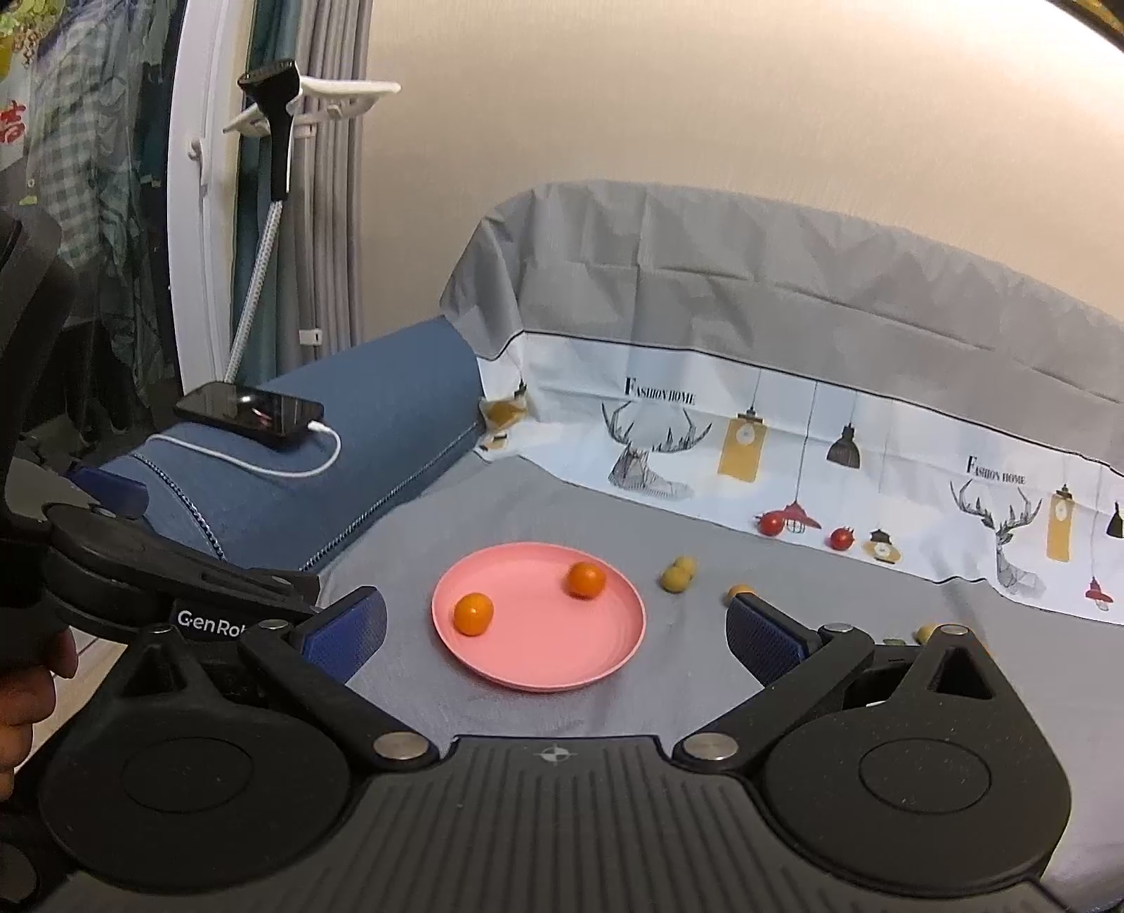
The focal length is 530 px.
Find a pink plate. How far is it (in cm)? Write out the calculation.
Location: (549, 647)
Edges: (431, 599), (643, 636)
Span in pixels = √((643 − 431)² + (636 − 599)²) = 215 px
Physical span ≈ 20.0 cm
Depth = focal length × physical span ÷ span in pixels = 530 × 20.0 ÷ 215 = 49.3 cm
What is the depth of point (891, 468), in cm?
71.5
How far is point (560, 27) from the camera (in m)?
0.791
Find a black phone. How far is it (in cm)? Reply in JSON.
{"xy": [250, 409], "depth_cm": 45.9}
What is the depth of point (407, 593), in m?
0.502
